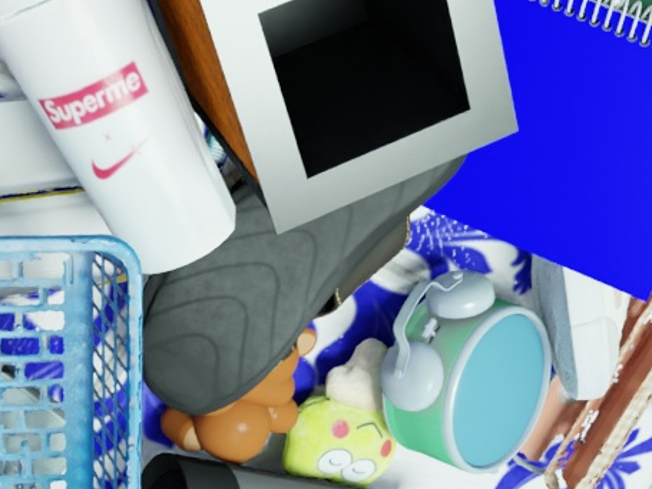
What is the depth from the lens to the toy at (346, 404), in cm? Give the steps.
Edges: (365, 339), (365, 486)
Real span parallel to the image plane ≈ 10.5 cm
Span in the image = 486 - 339 = 147 px
Focal length ≈ 1310 px
Depth = focal length · real span / span in the image = 1310 · 10.5 / 147 = 93.6 cm
